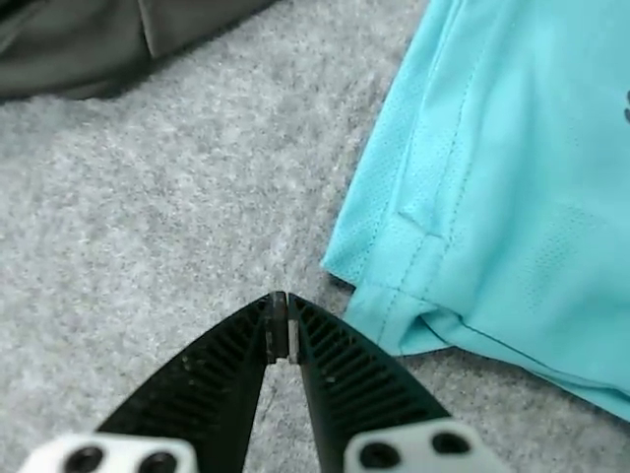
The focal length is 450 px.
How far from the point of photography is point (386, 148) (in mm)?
130

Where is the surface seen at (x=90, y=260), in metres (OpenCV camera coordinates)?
(-0.070, 0.010, 0.147)

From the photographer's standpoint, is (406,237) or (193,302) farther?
(193,302)

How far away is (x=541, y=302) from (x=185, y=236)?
107 mm

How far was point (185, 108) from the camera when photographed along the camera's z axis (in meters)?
0.141

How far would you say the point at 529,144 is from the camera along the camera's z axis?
125 millimetres

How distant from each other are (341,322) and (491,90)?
76 millimetres

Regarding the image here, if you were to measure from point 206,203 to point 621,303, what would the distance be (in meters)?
0.124

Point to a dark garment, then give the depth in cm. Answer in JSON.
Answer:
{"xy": [109, 40], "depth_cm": 12.3}

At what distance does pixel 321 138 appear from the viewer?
0.453 feet

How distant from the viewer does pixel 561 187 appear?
127mm

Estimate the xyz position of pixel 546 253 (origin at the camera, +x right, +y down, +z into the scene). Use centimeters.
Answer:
(6.8, 0.6, 12.5)

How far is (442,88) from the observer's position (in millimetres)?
123

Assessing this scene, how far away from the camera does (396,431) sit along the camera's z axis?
7.6 cm

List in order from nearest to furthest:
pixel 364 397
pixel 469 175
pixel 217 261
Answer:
pixel 364 397, pixel 469 175, pixel 217 261

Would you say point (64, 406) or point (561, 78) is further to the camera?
point (64, 406)

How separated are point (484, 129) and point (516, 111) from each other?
1.1cm

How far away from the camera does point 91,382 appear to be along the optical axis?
5.93 inches
